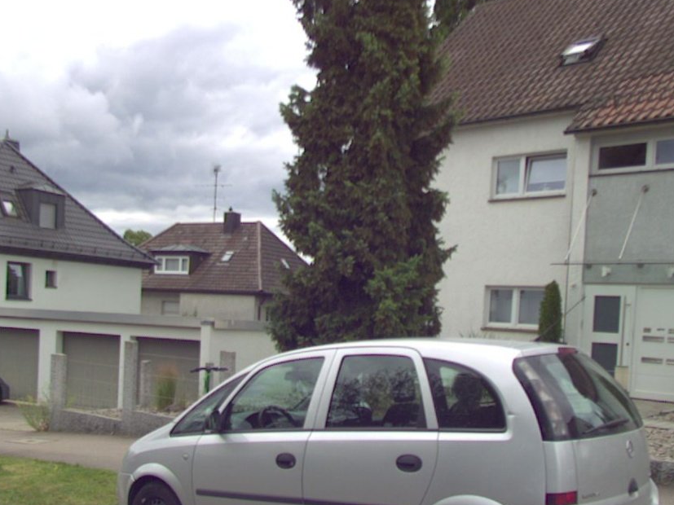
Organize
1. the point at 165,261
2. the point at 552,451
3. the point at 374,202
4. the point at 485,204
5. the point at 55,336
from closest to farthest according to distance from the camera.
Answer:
the point at 552,451
the point at 374,202
the point at 485,204
the point at 55,336
the point at 165,261

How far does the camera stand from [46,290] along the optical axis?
3254 centimetres

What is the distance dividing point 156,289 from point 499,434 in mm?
42201

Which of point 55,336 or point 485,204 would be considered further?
point 55,336

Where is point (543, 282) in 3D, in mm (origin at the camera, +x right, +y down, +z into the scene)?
(4249, 625, 17228)

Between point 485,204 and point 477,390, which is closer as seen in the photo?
point 477,390

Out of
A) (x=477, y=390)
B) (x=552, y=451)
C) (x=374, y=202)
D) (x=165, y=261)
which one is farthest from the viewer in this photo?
(x=165, y=261)

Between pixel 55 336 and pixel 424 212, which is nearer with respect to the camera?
pixel 424 212

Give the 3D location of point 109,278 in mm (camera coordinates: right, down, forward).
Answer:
(-9972, 1104, 35135)

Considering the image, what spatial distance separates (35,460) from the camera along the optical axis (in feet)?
38.2

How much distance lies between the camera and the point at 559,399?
435 cm

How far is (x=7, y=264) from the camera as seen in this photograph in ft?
101

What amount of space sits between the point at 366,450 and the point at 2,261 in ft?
94.7

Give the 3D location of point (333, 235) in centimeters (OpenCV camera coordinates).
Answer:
(-7, -24, 1295)

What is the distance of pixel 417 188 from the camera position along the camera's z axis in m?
13.2

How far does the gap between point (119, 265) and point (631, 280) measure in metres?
24.7

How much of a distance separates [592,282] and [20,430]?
12.7 meters

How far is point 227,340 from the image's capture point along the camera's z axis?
2088cm

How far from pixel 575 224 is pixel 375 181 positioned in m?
5.06

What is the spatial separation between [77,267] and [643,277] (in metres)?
24.6

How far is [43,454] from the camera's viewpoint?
12176 millimetres

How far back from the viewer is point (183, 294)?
43634mm

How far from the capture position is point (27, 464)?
36.3ft
